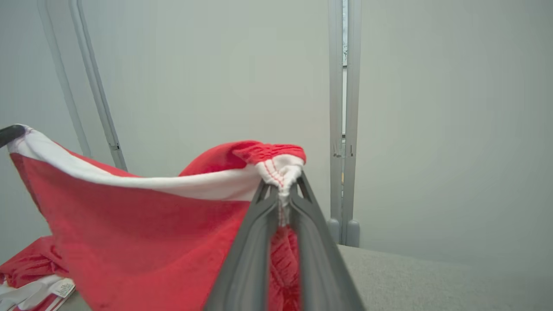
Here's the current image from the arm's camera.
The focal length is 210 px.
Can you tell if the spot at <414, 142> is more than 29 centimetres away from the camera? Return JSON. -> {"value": true}
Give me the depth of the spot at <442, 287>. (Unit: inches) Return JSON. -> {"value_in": 12.3}
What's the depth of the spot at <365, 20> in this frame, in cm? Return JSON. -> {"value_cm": 52.1}
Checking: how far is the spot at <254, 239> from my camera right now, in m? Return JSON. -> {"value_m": 0.068}
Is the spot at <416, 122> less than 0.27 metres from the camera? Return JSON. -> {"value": false}
